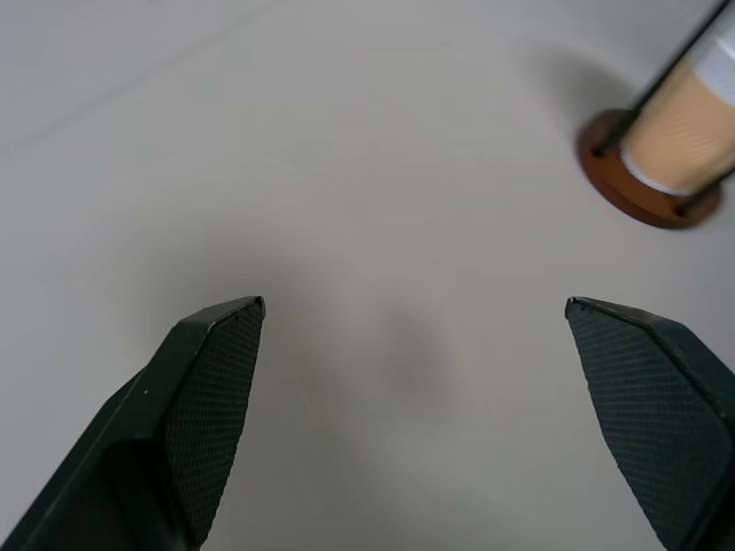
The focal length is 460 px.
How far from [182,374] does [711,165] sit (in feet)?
1.06

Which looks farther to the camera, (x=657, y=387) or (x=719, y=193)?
(x=719, y=193)

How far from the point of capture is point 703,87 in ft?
0.81

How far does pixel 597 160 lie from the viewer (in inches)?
12.27

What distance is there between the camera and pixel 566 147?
326 millimetres

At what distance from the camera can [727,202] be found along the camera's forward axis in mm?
332

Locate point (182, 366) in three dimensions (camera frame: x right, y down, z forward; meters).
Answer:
(-0.027, 0.013, 0.066)

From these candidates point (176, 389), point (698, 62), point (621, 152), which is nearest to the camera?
point (176, 389)

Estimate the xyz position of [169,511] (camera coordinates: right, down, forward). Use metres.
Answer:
(-0.028, 0.033, 0.063)

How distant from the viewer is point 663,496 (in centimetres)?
7.0

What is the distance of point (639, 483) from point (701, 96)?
0.26 m

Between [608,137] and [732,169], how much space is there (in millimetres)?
74

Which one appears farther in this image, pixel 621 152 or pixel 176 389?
pixel 621 152

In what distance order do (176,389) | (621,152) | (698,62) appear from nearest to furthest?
(176,389) → (698,62) → (621,152)

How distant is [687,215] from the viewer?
0.30 m

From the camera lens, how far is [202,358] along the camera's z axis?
0.229 feet

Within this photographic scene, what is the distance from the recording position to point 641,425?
2.99 inches

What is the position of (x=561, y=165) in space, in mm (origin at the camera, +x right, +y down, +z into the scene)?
(136, -79, 316)

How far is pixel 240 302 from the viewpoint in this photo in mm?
94

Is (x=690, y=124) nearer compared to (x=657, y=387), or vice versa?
(x=657, y=387)

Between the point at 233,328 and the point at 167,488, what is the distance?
0.098 ft

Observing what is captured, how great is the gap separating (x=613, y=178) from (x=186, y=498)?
0.33 m

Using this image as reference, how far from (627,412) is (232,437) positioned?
0.07 metres
